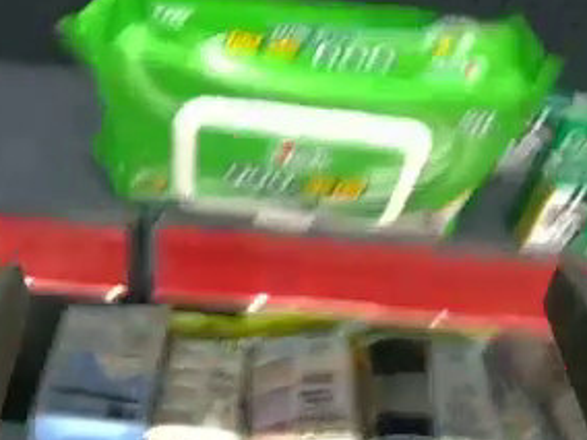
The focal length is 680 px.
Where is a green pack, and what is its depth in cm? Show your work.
Location: (304, 108)
Endpoints: (292, 215), (315, 1)
Apparent span = √((315 - 292)² + (215 - 1)²) = 215 px
True span ≈ 10.2 cm
Distance = focal length × true span / apparent span = 680 × 10.2 / 215 = 32.3 cm
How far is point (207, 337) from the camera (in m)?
0.808
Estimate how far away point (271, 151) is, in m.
0.313
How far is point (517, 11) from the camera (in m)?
0.562
